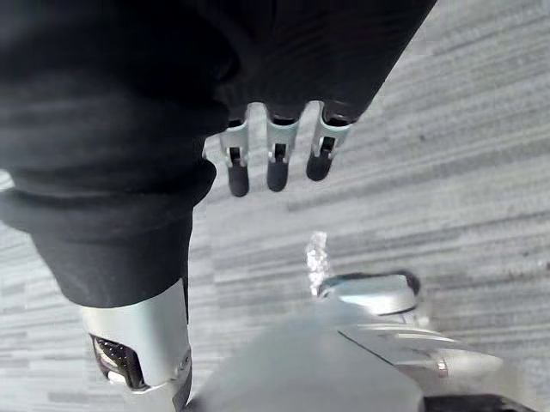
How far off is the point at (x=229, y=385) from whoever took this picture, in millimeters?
121 millimeters
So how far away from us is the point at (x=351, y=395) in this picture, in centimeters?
12.1 centimeters
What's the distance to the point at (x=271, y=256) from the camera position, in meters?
0.604 meters
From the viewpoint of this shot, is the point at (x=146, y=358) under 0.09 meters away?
yes
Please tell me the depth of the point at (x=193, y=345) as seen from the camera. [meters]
0.657 meters
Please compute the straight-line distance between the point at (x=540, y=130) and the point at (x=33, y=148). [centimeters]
66.2 centimeters
